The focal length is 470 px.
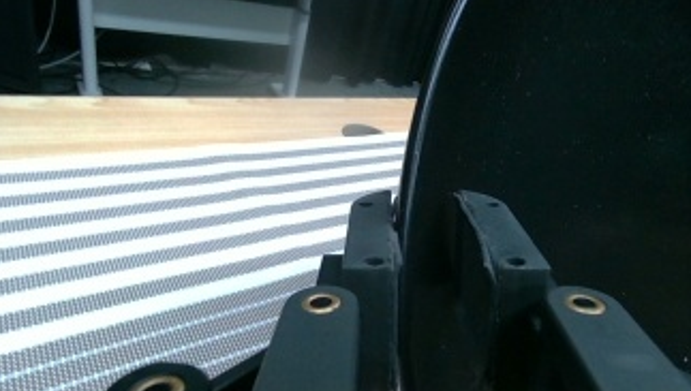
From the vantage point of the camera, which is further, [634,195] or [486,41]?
[634,195]

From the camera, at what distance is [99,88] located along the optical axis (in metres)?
1.71

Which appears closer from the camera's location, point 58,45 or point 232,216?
point 232,216

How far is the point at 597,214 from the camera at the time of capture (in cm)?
15.8

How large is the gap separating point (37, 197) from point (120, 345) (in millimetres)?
121

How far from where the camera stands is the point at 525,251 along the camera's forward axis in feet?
0.25

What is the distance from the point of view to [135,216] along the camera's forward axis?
0.28m

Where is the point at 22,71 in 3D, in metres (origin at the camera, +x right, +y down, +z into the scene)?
(-0.897, -0.345, 1.367)

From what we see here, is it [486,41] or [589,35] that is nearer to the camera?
[486,41]

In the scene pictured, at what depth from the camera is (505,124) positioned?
0.432 ft

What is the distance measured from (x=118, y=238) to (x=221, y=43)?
76.73 inches

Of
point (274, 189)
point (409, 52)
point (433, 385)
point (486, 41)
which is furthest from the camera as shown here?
point (409, 52)

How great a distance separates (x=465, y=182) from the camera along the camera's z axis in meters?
0.12

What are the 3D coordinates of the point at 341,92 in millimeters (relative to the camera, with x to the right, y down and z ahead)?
(-16, -502, 2302)

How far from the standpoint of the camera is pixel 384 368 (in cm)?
7.7

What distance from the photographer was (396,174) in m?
0.40

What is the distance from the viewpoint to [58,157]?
316mm

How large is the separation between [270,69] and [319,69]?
249mm

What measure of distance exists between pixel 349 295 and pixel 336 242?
0.768 feet

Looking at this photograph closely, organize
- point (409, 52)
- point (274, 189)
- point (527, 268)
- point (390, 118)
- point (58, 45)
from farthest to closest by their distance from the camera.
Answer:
point (409, 52) > point (58, 45) > point (390, 118) > point (274, 189) > point (527, 268)

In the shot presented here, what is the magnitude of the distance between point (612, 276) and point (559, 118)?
0.06 m

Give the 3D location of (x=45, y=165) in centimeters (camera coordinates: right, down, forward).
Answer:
(-18.8, -1.9, 30.6)

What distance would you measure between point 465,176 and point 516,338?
0.06 m
